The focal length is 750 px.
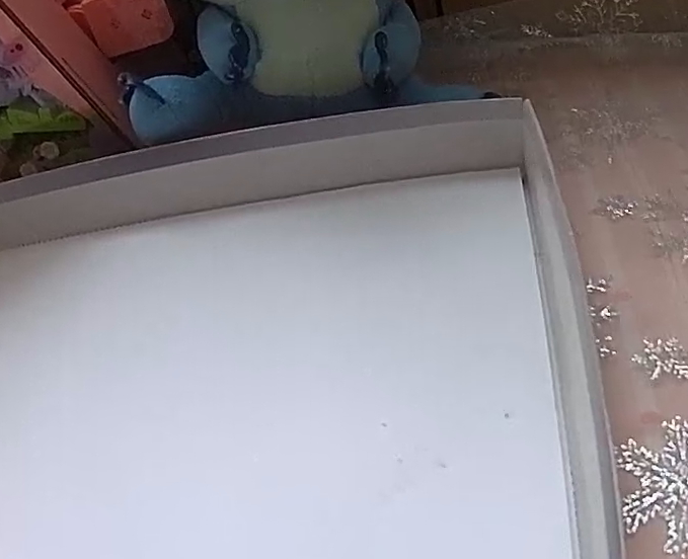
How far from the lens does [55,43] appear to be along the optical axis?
1.035 ft

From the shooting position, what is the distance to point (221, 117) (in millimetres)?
315

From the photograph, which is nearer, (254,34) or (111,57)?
(254,34)

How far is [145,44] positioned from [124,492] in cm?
21.8

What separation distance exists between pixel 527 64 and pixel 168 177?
181 millimetres

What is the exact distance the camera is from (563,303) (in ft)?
0.699

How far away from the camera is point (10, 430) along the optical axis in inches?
9.65

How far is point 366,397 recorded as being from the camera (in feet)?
0.734

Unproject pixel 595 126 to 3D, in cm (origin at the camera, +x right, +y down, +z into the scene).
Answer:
(10.9, -7.0, 31.5)

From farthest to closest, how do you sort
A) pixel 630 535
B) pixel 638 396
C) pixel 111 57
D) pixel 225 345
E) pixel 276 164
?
pixel 111 57 → pixel 276 164 → pixel 225 345 → pixel 638 396 → pixel 630 535

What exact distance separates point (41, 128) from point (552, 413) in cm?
27.2

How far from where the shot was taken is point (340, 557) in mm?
185

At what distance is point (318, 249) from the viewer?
28.1 cm

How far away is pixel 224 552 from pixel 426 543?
2.16 inches

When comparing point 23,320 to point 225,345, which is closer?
point 225,345

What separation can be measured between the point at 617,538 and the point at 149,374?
6.51 inches

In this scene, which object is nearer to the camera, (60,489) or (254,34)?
(60,489)

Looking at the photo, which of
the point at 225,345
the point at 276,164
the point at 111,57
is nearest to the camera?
the point at 225,345

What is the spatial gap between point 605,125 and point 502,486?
19.0 cm

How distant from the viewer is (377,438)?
0.212m

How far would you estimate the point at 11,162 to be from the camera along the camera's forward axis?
1.157 feet

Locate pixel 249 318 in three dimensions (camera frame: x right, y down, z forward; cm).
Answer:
(-3.3, 1.3, 26.1)

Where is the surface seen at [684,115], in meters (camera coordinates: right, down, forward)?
(0.151, -0.079, 0.311)
